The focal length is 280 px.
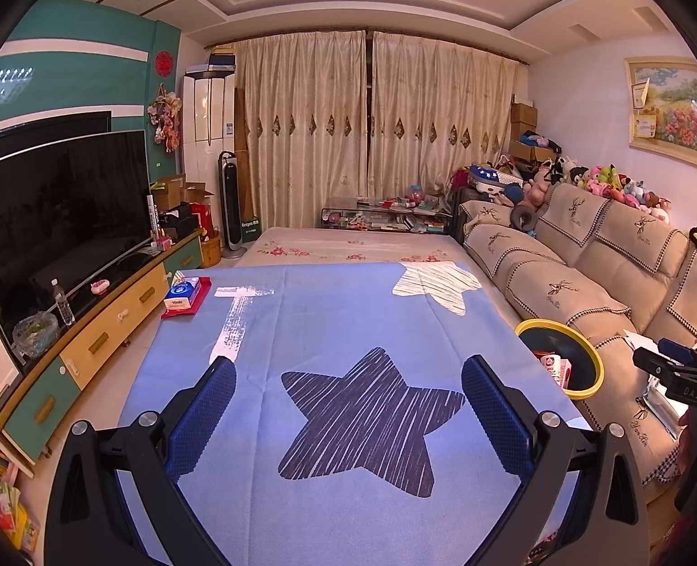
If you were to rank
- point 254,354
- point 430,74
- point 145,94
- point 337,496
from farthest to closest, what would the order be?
point 430,74 → point 145,94 → point 254,354 → point 337,496

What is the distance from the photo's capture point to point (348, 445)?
25.0 cm

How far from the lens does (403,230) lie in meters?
2.56

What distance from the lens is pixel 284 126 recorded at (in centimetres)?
246.6

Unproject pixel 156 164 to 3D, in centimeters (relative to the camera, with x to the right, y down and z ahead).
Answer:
(-162.9, -101.4, 181.4)

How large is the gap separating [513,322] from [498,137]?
2.21 m

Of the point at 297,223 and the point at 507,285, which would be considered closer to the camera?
the point at 507,285

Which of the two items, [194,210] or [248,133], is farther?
[248,133]

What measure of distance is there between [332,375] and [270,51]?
10.330 ft

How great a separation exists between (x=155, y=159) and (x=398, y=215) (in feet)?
7.56

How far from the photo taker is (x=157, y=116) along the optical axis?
1.61 m

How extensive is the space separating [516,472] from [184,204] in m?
2.38

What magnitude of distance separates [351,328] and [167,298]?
327mm

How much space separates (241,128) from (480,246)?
2488 mm

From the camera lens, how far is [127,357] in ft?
3.79

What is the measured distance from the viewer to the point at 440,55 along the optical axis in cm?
203.7

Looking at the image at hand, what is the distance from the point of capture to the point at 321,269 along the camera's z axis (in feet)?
1.85

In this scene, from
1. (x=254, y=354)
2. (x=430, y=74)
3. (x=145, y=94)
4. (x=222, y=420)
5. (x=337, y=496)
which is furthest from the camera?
(x=430, y=74)

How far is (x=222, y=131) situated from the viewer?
2114 mm

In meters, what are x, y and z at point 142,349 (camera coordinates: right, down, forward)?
(-1.162, 0.375, 1.236)

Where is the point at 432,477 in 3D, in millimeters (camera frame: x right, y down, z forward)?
(82, 189, 215)

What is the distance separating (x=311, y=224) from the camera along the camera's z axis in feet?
9.55

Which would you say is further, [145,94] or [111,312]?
[145,94]
